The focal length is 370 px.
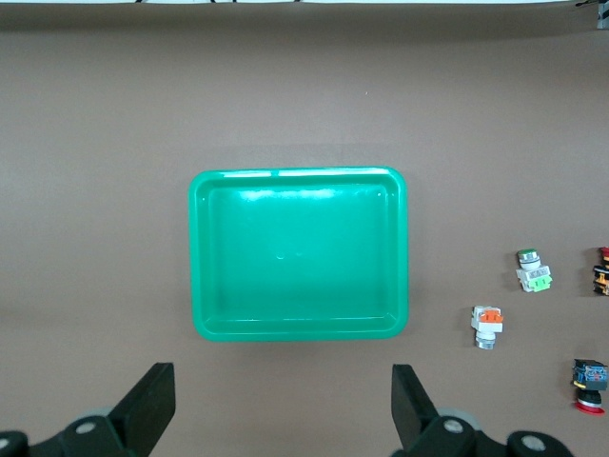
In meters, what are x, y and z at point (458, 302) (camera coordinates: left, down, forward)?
(-0.243, 0.112, 0.592)

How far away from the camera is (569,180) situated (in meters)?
0.58

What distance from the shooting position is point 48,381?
60.4 cm

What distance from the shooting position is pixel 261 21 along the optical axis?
57.4cm

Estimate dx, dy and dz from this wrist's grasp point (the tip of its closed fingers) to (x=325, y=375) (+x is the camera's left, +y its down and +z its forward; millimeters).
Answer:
(-40, 170, 434)

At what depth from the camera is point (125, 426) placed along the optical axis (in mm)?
113

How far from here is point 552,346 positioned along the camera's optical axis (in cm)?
59.4

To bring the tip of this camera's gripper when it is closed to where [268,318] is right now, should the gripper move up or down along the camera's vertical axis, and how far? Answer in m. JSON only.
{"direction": "down", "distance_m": 0.076}

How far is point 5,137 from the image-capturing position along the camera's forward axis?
1.925 feet

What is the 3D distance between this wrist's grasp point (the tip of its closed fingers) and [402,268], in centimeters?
42.6

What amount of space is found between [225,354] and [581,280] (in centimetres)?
58.9

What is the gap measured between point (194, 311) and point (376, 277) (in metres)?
0.29

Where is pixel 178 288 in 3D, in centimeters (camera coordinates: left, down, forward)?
(20.9, 9.1, 59.5)

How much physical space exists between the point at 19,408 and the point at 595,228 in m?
0.98

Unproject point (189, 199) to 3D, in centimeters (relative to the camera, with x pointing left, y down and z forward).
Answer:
(17.8, -5.0, 55.8)

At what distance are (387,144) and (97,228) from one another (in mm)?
484

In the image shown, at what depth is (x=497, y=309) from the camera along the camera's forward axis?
56.9cm

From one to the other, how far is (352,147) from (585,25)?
1.331 feet

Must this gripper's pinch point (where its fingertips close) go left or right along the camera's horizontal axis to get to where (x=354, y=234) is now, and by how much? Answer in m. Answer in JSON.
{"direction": "right", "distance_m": 0.085}

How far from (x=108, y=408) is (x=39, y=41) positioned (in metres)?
0.60

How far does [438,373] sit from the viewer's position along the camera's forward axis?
59.7 cm

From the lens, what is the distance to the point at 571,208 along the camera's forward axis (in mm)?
583
